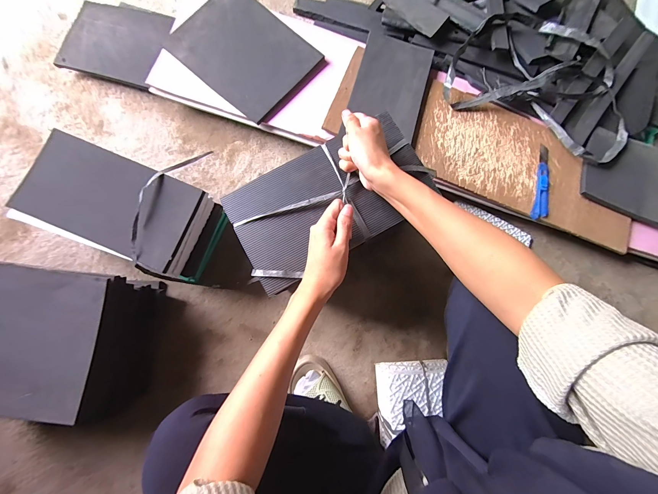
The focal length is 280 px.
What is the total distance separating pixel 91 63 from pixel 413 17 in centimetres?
75.5

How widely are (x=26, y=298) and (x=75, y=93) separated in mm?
533

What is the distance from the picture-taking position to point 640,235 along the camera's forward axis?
0.628 metres

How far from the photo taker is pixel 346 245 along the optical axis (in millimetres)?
320

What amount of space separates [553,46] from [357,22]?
17.42 inches

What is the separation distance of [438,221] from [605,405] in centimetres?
19.0

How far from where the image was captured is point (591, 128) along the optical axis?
63.0cm

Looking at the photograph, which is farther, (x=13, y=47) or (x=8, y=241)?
(x=13, y=47)

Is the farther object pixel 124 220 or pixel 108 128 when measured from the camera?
pixel 108 128

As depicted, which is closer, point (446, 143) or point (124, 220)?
point (124, 220)

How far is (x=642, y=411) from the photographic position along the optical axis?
0.167 m

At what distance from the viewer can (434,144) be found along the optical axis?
618 millimetres

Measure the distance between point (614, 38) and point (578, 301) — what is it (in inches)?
30.63

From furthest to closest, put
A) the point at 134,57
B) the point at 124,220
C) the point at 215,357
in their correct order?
the point at 134,57 > the point at 215,357 > the point at 124,220

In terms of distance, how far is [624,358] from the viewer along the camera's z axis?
18.7 centimetres

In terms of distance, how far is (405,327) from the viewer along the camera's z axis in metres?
0.620

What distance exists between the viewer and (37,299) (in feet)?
1.441

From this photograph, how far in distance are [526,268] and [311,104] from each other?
1.773 feet

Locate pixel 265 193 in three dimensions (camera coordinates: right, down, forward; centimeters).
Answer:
(-9.3, -7.8, 41.1)

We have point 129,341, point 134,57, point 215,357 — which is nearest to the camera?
point 129,341

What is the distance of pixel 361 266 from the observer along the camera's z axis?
2.053ft

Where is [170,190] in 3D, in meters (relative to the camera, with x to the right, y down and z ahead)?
(-0.275, -0.097, 0.489)

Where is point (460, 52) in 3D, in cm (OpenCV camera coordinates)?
(28.8, -42.6, 61.7)
